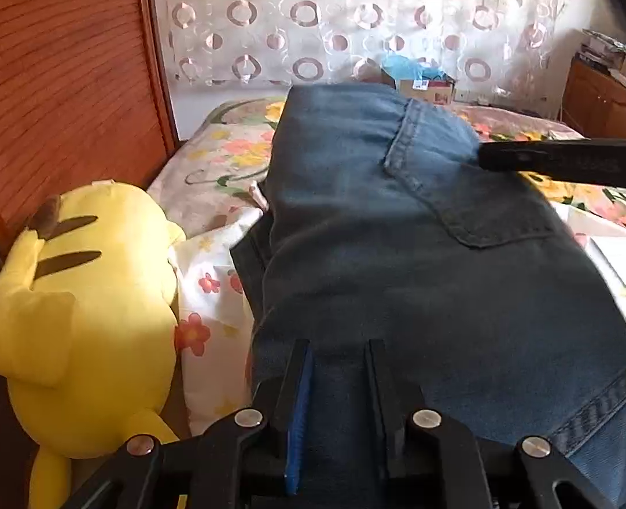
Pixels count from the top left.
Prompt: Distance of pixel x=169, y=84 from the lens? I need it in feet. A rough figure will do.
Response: 6

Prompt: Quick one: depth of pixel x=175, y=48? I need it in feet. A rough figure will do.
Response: 5

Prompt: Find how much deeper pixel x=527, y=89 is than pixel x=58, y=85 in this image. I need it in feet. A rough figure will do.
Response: 4

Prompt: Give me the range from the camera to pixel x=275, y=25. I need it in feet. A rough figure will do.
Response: 5

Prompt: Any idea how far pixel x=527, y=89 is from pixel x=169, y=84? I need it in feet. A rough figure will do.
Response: 7

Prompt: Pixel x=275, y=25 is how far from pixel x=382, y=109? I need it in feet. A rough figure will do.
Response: 6

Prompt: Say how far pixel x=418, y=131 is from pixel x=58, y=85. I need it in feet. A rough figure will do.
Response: 2

